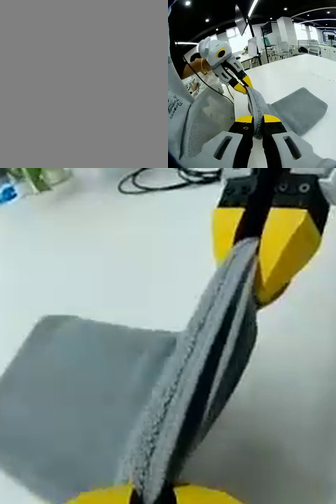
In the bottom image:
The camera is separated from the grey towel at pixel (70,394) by 12.5 inches.
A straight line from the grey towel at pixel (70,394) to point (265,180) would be 10.3 inches long.
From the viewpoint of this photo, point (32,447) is 11.2 inches away.
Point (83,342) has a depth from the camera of 14.2 inches.
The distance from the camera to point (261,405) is 10.6 inches.
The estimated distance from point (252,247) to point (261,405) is 6.4 inches.
